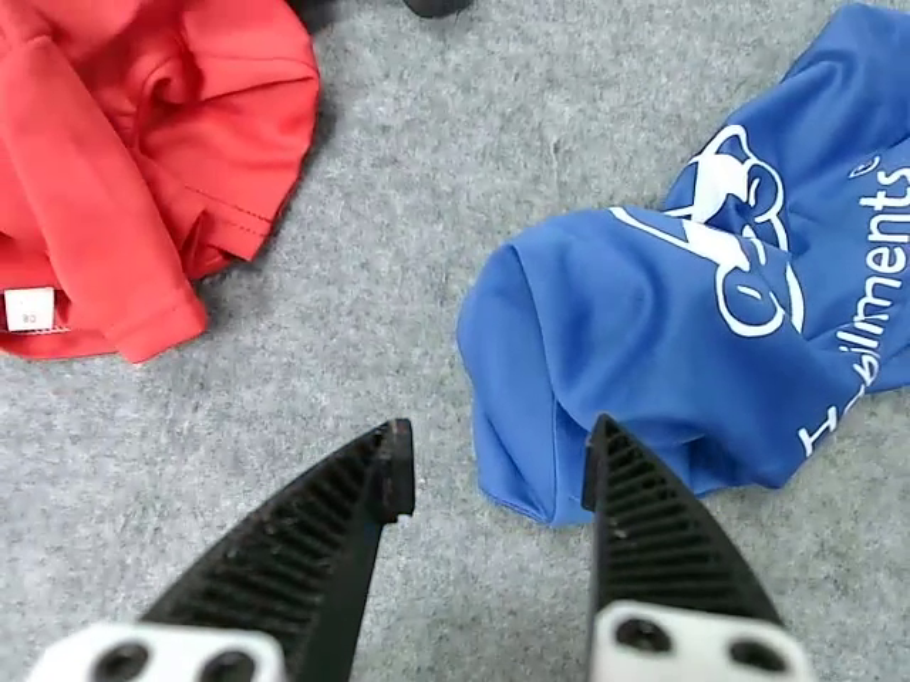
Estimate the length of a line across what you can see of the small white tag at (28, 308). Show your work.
Actual span: about 1.6 cm
Opposite edges: (28, 289), (30, 330)
Apparent span = sqrt((30 - 28)^2 + (330 - 289)^2) = 41 px
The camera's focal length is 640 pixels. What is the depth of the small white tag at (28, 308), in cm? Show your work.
Distance = focal length * actual span / apparent span = 640 * 1.6 / 41 = 25.0 cm
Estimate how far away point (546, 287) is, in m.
0.209
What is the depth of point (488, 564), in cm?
27.7
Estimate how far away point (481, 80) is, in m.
0.274
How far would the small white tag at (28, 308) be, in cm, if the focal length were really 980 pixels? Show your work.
Distance = focal length * actual span / apparent span = 980 * 1.6 / 41 = 38.2 cm
